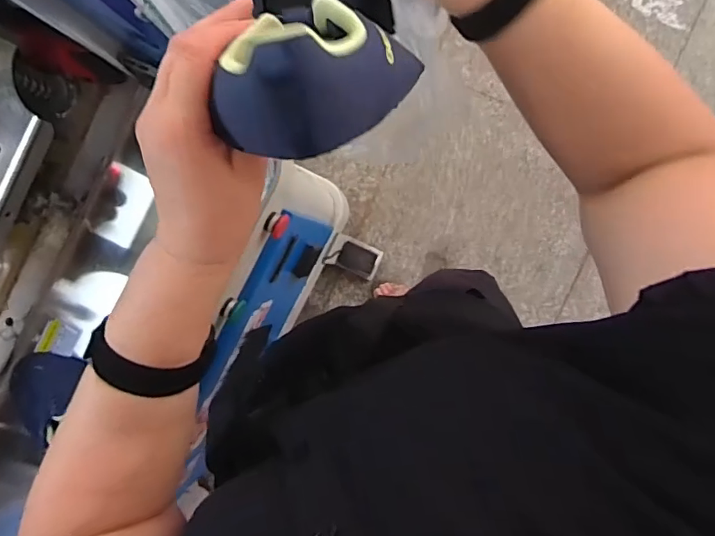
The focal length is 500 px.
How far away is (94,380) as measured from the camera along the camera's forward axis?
0.316 m

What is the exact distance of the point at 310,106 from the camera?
0.787 ft

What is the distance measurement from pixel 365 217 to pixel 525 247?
452 millimetres

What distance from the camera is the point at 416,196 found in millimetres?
1413

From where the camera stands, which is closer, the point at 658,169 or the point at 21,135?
the point at 658,169

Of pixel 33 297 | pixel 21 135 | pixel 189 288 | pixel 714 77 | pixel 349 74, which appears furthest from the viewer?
pixel 714 77

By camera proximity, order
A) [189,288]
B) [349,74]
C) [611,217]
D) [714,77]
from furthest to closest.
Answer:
[714,77]
[611,217]
[189,288]
[349,74]

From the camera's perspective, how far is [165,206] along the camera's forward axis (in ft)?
0.954

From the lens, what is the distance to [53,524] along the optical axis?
0.314m

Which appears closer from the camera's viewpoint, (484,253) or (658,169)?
(658,169)

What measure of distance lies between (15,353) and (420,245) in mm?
989

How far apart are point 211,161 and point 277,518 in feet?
0.638

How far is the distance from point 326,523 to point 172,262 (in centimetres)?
16.9

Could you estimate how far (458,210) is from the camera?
1.415 meters

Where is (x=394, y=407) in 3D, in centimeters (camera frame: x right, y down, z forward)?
(2.4, 9.1, 33.0)

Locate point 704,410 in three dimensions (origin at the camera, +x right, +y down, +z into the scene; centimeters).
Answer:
(15.4, 6.3, 22.5)

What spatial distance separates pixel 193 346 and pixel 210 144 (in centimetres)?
13.3

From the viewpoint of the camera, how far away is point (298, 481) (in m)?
0.287

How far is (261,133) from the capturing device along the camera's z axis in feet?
0.849

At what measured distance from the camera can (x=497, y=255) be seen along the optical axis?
55.36 inches

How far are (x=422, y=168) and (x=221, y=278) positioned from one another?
1.167 meters

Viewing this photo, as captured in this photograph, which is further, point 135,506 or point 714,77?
point 714,77

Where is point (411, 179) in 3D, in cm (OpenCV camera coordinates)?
(15.2, -25.0, 140.9)
